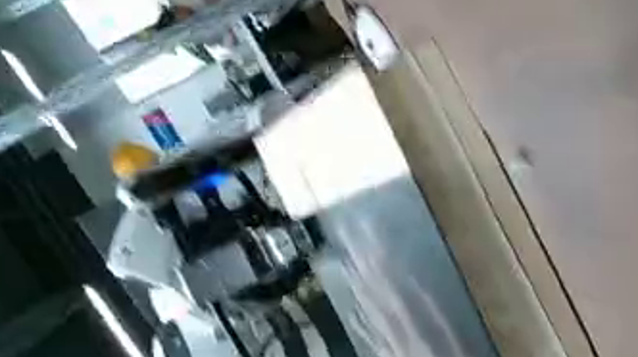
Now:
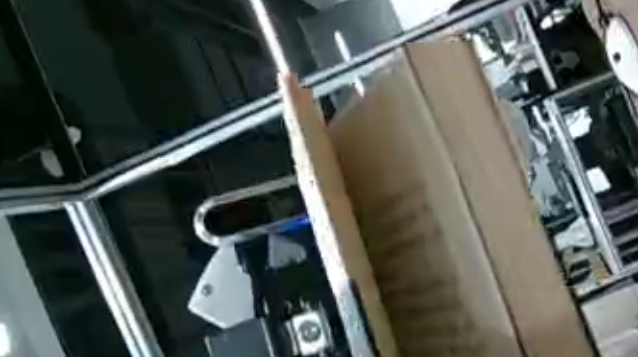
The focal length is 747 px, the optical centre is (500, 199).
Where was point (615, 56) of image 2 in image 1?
[368, 44]
